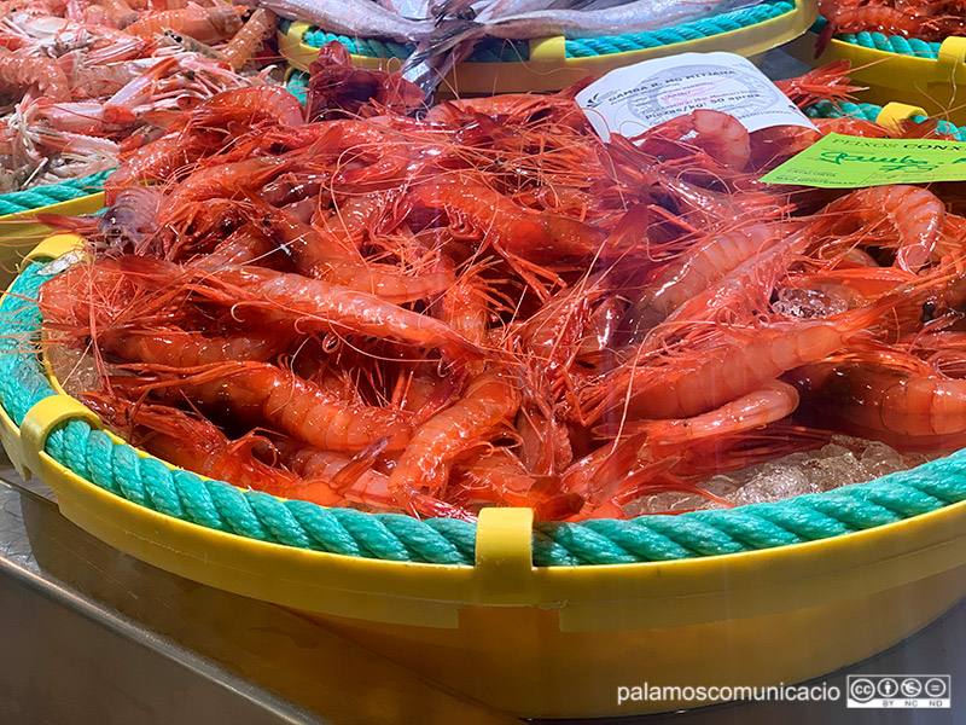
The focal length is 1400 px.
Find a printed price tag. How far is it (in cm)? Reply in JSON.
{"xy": [686, 93], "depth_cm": 63.6}
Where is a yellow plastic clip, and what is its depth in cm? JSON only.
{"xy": [505, 555], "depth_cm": 40.7}
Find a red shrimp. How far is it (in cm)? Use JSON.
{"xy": [314, 306], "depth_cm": 50.9}
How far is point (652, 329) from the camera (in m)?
0.50
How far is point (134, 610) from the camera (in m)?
0.49
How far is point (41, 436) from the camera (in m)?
0.48
